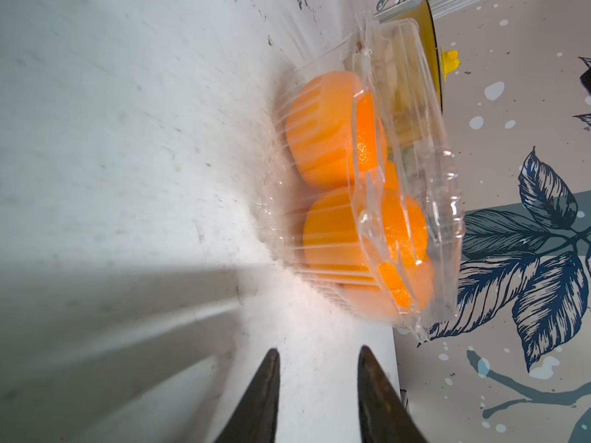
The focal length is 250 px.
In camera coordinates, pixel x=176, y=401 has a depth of 82 millimetres.
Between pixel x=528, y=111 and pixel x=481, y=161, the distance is 105 millimetres.
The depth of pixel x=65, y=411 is 61 millimetres.
